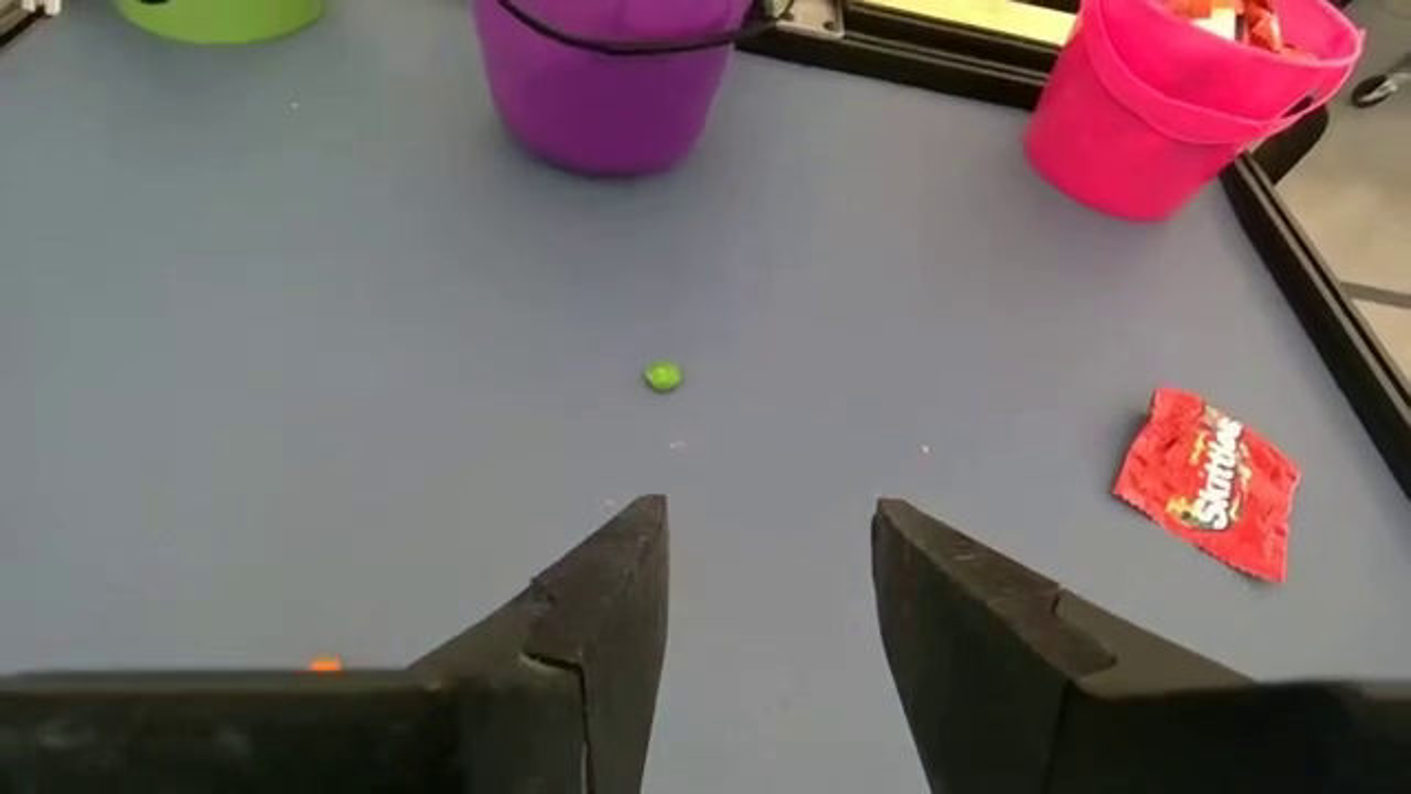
[request] Is the breadth of the red candy at (1207, 477) smaller than 6 centimetres? (yes/no)
[reply] No.
[request] The red candy at (1207, 477) or the pink basket at (1134, 135), which one's closer?
[reply] red candy
[request] What's the distance between the pink basket at (1134, 135) and the red candy at (1207, 477), in centimeters?
[reply] 20.6
